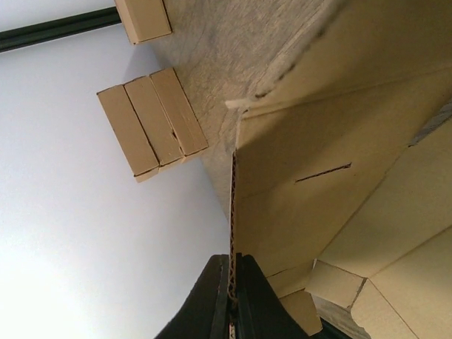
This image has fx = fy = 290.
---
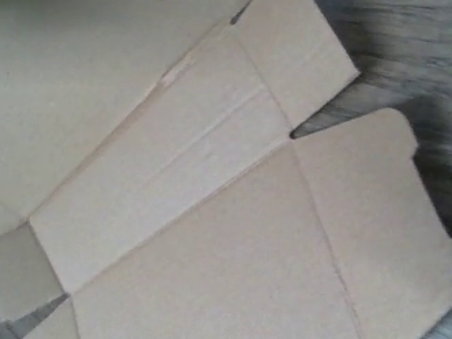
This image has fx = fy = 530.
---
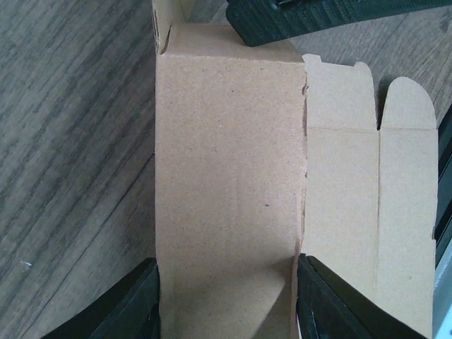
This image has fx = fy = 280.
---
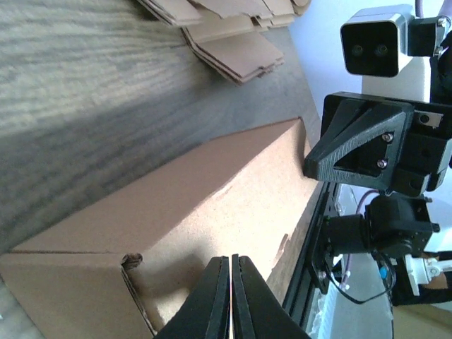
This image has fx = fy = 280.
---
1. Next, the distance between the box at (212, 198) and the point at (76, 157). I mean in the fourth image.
3.9 in.
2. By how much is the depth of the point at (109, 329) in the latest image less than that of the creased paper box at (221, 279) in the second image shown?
4.9 in.
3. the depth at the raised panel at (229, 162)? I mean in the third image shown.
3.4 in.
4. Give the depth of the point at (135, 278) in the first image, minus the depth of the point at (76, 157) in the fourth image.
20.9 in.
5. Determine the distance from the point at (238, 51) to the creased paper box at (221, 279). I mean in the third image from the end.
3.7 in.
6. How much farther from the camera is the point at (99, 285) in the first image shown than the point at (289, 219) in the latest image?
19.8 in.
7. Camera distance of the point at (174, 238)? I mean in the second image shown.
9.5 in.
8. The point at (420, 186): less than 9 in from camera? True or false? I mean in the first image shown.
True.
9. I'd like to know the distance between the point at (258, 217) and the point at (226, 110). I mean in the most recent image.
7.8 in.
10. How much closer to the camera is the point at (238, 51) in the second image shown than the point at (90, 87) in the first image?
19.2 in.
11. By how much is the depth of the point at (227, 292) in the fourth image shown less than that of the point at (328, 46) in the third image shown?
5.1 in.
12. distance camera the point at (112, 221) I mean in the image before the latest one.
6.6 in.
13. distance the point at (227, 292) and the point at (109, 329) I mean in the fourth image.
2.1 in.
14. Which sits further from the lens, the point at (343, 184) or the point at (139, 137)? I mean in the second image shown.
The point at (139, 137).
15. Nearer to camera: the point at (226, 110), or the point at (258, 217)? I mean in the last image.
The point at (258, 217).
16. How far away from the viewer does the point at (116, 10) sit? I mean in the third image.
6.5 in.
